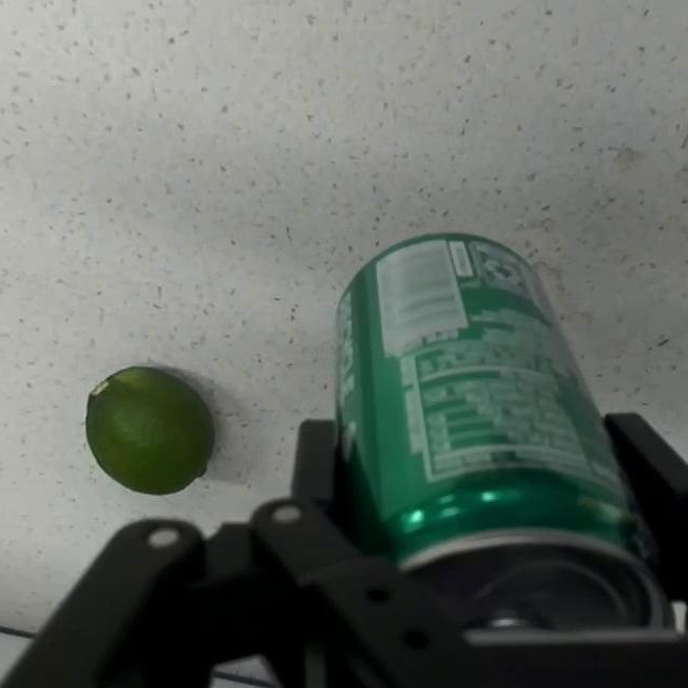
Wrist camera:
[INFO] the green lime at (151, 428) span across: 61 millimetres.
